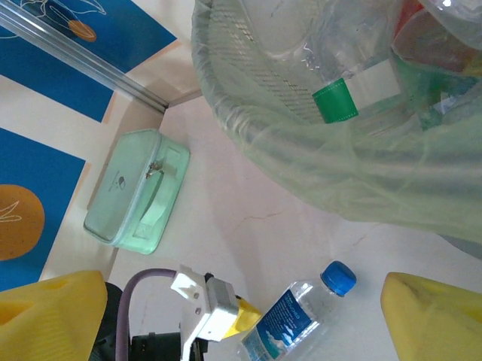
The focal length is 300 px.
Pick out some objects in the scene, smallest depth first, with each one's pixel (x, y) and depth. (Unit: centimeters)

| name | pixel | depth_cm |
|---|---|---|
| lined mesh trash bin | [430, 180] | 4.8 |
| mint green case | [134, 201] | 56.2 |

